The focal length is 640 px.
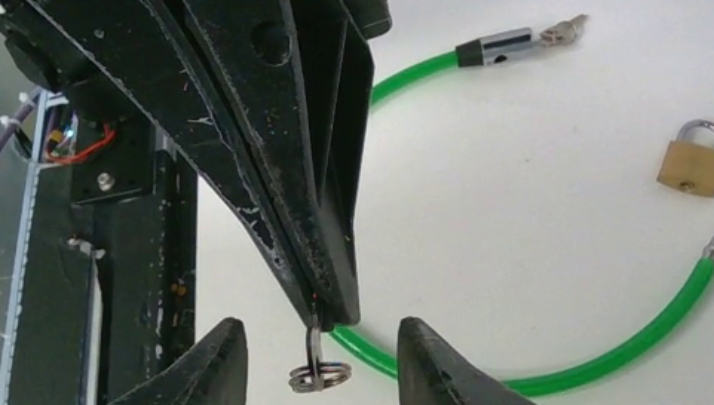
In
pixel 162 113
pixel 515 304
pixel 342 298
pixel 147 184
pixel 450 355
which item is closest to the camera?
pixel 450 355

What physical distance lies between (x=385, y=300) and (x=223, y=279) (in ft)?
0.40

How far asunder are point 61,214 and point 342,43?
0.43 m

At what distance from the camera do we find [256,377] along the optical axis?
0.42 metres

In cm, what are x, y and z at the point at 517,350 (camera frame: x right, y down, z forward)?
(10.1, 9.4, 40.5)

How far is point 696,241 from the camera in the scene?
42.3 centimetres

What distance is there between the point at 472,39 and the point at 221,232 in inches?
10.10

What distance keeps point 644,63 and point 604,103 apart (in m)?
0.05

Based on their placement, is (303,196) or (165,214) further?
(165,214)

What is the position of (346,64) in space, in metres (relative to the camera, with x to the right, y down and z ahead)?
(-0.003, -0.037, 0.178)

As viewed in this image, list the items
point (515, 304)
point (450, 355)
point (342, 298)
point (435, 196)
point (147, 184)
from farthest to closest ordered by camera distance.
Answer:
point (147, 184) > point (435, 196) > point (515, 304) > point (342, 298) > point (450, 355)

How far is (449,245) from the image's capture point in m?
0.45

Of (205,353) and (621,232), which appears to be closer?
(205,353)

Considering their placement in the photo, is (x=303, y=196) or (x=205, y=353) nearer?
(x=205, y=353)

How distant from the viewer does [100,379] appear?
441 millimetres

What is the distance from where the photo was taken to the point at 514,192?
0.46 meters

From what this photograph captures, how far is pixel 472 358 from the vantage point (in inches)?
16.02

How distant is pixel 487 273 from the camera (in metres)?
0.43

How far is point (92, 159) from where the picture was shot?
0.53 meters

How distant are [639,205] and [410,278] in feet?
0.53

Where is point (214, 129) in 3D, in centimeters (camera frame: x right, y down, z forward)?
(-3.1, -1.6, 14.0)

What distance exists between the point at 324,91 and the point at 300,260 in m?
0.04

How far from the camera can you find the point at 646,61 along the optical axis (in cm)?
49.9
